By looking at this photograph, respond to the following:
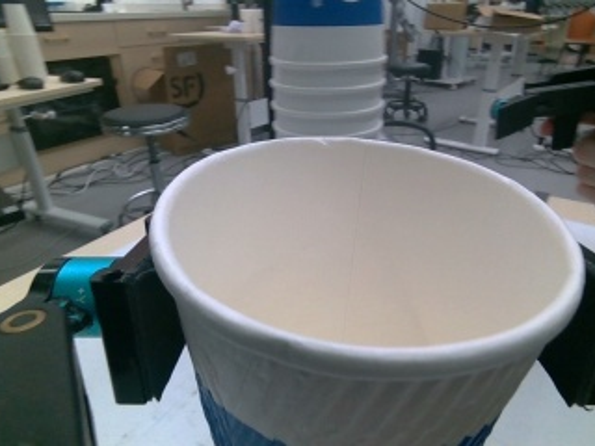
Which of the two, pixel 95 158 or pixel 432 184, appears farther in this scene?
pixel 95 158

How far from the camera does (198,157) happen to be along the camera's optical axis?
101.41 inches

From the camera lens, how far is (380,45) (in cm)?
25.5

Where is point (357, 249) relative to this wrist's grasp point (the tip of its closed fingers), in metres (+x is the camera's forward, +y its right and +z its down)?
(-0.011, 0.001, 0.001)

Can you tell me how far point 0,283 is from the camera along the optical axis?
1451 mm

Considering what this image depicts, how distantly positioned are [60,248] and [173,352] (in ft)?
5.990

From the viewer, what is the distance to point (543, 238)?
7.1cm

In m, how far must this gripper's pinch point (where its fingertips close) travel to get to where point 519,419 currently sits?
0.228

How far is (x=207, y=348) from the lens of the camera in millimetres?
60

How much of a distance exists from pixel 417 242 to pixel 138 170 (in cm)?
251.1

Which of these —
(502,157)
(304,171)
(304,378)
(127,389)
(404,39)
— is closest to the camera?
(304,378)

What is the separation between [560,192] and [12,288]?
7.633 feet

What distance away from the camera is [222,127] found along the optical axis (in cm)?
269.5

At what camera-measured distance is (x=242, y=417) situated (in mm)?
63

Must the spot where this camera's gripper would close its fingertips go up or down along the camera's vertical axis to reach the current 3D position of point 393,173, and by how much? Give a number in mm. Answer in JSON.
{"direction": "up", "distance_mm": 18}

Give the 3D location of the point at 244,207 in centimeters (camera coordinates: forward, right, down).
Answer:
(9.2, -1.2, -0.4)

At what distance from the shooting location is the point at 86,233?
68.84 inches

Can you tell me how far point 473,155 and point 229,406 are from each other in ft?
9.054

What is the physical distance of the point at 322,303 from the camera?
4.23 inches

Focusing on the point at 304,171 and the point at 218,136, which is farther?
the point at 218,136

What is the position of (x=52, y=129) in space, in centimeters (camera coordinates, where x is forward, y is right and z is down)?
(235.2, -141.2, -54.3)

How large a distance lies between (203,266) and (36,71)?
1.673 metres

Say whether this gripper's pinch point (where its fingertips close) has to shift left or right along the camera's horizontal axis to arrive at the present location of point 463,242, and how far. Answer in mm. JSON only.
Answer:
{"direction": "right", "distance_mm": 22}

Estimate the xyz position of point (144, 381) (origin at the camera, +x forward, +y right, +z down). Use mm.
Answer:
(77, -29, 30)

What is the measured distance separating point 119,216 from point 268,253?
69.89 inches

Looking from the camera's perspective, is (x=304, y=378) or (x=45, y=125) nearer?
(x=304, y=378)

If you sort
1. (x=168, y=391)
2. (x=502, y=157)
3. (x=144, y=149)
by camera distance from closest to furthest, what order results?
(x=168, y=391) < (x=502, y=157) < (x=144, y=149)
